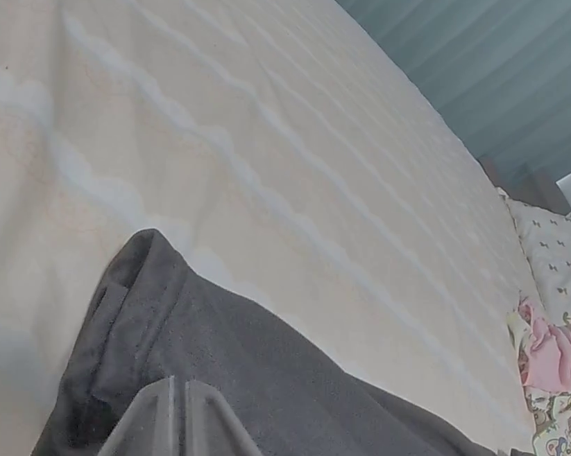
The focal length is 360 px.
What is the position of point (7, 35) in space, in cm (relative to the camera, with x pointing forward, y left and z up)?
(12.1, 12.6, 9.2)

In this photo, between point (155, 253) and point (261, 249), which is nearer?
point (155, 253)

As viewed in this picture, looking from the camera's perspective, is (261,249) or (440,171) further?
(440,171)

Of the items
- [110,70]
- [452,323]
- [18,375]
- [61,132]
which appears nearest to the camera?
[18,375]

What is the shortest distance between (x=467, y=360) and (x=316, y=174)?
25.8cm

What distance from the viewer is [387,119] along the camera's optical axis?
56.8cm

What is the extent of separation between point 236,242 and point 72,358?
3.97 inches

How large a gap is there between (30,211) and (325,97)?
1.150ft

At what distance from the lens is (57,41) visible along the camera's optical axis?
143 millimetres

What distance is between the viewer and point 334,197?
289 millimetres

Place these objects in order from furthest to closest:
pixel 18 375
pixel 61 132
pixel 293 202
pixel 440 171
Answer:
pixel 440 171 > pixel 293 202 > pixel 61 132 > pixel 18 375

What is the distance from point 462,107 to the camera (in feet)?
5.125

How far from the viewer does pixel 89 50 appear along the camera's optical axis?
160 mm

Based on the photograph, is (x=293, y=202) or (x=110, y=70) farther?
(x=293, y=202)

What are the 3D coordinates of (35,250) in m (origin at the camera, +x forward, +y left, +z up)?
(0.102, 0.083, -0.009)

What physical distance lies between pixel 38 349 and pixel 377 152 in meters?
0.408

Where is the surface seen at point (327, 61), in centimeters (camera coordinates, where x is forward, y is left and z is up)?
(49.0, -6.7, 23.2)

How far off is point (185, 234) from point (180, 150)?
5.0 centimetres

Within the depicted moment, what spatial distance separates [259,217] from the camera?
0.672ft

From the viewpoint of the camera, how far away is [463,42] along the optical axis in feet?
4.458

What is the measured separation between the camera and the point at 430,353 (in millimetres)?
301

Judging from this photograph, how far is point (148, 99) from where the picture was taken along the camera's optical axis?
178 millimetres

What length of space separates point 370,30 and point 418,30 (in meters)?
0.195
